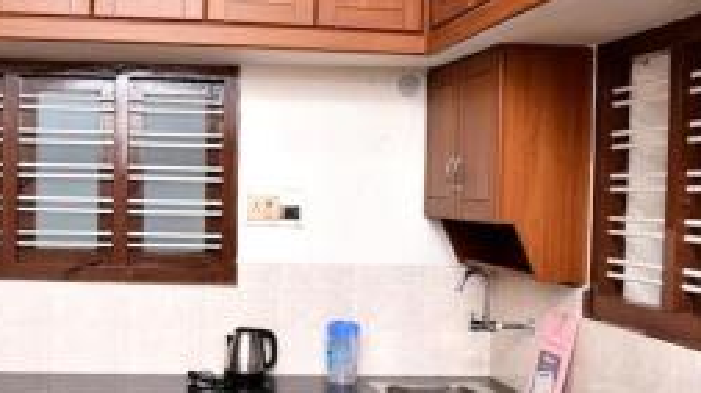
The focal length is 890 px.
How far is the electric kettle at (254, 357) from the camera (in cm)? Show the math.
Edge pixels: (251, 326), (251, 389)
Actual size ≈ 23.6 cm
Size in pixels = 389 - 326 = 63 px
Distance = focal length * actual size / size in pixels = 890 * 23.6 / 63 = 333.4 cm
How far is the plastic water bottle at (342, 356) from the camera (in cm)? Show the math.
Edge pixels: (342, 319), (342, 385)
Actual size ≈ 25.5 cm
Size in pixels = 385 - 319 = 66 px
Distance = focal length * actual size / size in pixels = 890 * 25.5 / 66 = 343.9 cm
